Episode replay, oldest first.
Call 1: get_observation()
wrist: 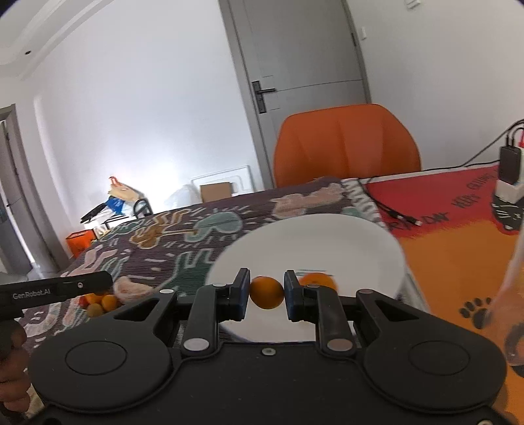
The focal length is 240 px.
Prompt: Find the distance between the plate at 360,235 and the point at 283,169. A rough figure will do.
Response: roughly 47 centimeters

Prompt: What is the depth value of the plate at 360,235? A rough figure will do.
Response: roughly 27 centimeters

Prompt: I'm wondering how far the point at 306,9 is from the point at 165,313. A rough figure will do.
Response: roughly 185 centimeters

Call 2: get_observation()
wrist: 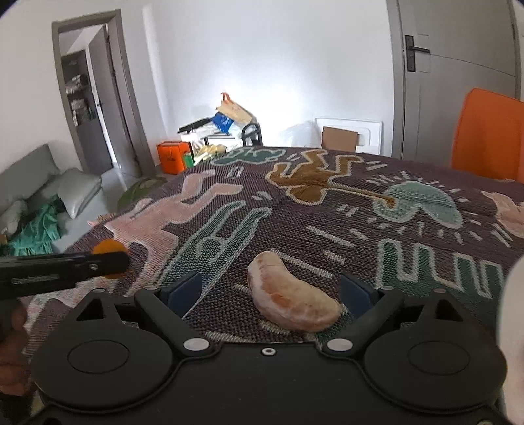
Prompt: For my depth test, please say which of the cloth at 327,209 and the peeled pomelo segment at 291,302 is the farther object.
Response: the cloth

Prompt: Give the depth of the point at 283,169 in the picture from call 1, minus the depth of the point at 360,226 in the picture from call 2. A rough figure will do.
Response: 47 centimeters

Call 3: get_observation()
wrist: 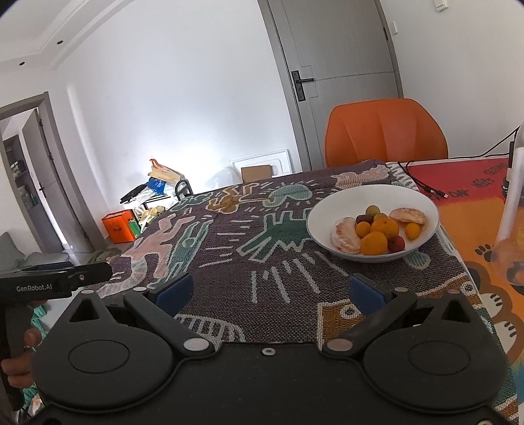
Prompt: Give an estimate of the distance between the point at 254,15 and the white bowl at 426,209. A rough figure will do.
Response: roughly 180 centimeters

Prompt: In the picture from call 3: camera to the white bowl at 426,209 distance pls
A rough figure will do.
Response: roughly 32 centimeters

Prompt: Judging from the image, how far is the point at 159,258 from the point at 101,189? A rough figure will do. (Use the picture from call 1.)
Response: roughly 204 centimeters

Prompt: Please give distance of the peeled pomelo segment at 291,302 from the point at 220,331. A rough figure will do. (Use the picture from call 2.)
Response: roughly 6 centimeters

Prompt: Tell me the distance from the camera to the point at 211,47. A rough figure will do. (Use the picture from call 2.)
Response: roughly 159 centimeters

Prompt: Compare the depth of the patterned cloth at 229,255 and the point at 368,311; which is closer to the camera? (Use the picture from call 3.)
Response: the point at 368,311

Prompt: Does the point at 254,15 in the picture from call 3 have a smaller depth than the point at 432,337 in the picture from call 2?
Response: no

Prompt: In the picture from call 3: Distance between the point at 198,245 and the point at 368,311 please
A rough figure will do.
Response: roughly 41 centimeters

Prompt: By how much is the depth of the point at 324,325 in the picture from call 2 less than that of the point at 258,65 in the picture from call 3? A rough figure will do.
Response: 137 centimeters

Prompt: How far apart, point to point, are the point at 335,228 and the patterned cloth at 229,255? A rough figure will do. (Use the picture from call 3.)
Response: roughly 18 centimeters

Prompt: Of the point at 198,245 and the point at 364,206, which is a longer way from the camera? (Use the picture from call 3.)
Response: the point at 198,245

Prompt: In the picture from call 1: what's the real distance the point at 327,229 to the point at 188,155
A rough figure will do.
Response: roughly 163 centimeters

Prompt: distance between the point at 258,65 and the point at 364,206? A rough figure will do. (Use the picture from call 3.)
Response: roughly 157 centimeters

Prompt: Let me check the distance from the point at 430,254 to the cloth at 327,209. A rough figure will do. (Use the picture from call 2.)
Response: roughly 13 centimeters

